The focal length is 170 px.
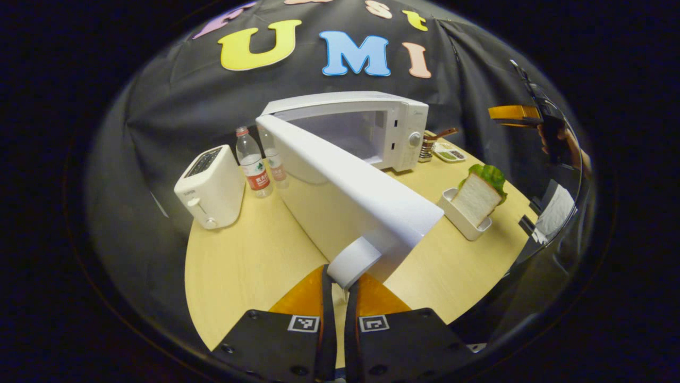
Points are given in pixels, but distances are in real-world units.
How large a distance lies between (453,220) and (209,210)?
61.0 cm

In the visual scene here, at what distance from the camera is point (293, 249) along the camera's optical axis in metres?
0.35

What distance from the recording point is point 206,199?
0.31 m

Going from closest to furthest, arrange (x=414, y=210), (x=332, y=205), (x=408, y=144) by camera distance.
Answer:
(x=414, y=210), (x=332, y=205), (x=408, y=144)

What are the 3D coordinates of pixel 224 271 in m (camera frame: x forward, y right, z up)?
(0.282, -0.260, -0.196)

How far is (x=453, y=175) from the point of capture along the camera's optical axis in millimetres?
544

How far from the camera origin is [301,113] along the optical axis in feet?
1.09

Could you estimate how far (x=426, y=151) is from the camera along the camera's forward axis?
0.57m

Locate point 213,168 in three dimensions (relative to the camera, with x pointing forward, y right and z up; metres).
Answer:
(0.319, -0.300, 0.072)

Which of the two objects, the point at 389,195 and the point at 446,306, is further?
the point at 446,306

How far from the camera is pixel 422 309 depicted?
6.4 cm

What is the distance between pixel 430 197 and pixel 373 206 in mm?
429

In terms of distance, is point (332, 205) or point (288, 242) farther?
point (288, 242)

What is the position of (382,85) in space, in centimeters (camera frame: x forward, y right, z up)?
(66.6, 21.4, 62.3)

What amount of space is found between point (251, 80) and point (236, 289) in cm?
75.9

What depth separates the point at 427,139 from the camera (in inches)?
21.16

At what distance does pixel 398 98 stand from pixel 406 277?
508 millimetres

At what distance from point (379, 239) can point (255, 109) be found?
0.69m

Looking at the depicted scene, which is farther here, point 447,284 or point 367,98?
point 367,98

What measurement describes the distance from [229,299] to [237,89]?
2.471 feet

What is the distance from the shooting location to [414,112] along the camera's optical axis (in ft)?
1.25

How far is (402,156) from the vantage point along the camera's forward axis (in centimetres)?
48.9

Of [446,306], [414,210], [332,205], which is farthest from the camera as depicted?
[446,306]
